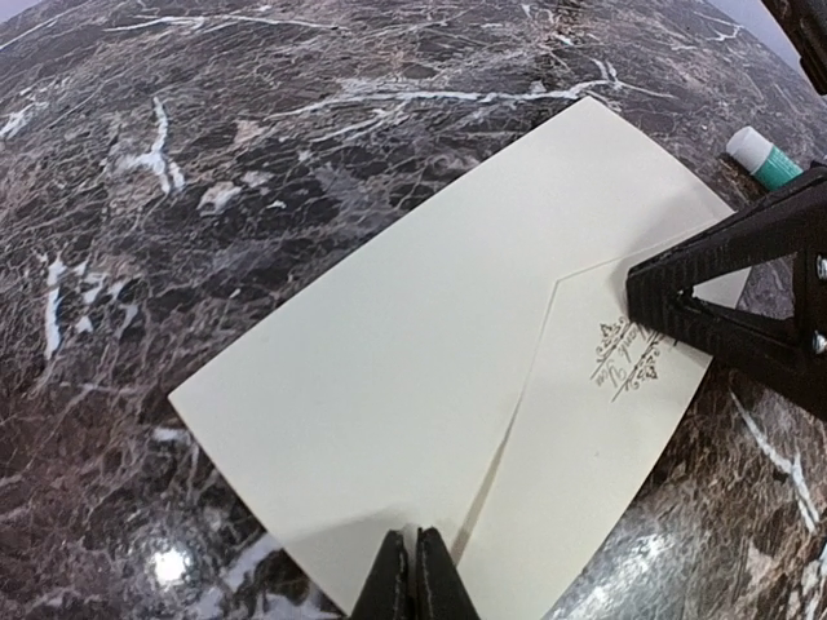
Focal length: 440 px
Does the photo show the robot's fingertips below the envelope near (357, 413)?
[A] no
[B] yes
B
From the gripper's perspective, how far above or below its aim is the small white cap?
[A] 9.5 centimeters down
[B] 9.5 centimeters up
B
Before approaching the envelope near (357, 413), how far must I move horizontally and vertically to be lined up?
1.4 centimeters to the left / 1.8 centimeters up
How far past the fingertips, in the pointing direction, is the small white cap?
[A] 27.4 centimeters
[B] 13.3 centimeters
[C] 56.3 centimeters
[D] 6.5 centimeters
B
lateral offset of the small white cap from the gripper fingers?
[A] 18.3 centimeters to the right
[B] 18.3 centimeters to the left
A
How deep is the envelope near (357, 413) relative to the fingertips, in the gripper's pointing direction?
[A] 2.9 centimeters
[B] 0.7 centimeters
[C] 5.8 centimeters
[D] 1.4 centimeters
A
